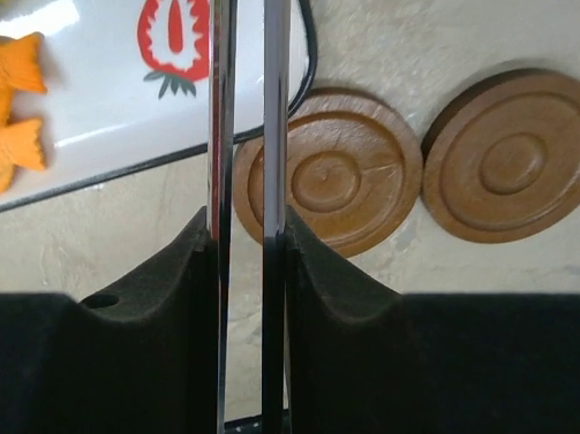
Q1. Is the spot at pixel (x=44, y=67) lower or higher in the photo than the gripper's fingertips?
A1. higher

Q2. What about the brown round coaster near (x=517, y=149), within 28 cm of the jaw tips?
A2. yes

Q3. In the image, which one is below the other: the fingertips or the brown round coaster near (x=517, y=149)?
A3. the fingertips

